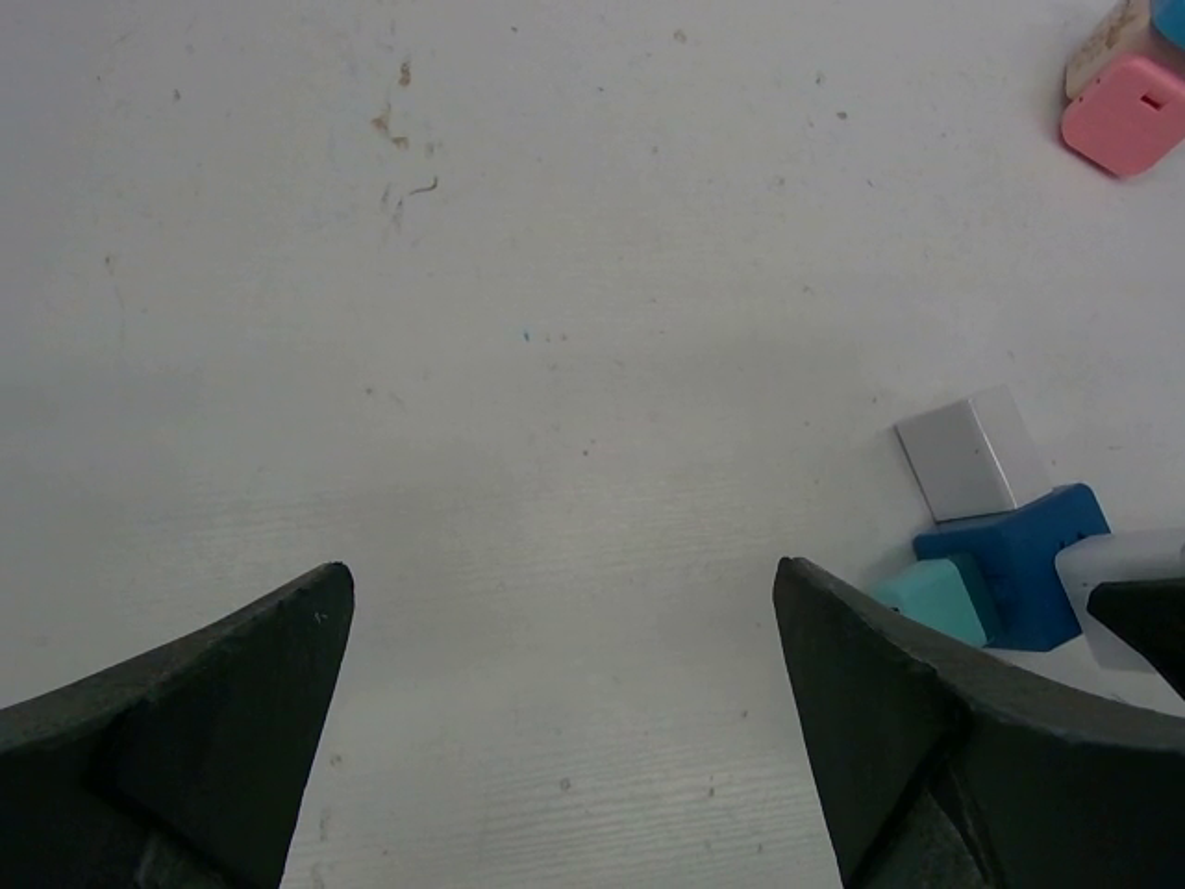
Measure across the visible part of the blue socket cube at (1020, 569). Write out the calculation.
Actual size ~ 5.9 cm
Edge pixels: (1004, 514), (1045, 651)
Size in pixels = sqrt((1045 - 1004)**2 + (651 - 514)**2) = 143 px
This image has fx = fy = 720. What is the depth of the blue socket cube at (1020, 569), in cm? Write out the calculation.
Depth = focal length * actual size / size in pixels = 720 * 5.9 / 143 = 29.7 cm
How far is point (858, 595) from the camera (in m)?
0.12
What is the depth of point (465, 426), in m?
0.33
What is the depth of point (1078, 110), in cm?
45.3
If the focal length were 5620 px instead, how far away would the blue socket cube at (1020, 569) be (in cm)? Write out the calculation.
Depth = focal length * actual size / size in pixels = 5620 * 5.9 / 143 = 231.9 cm
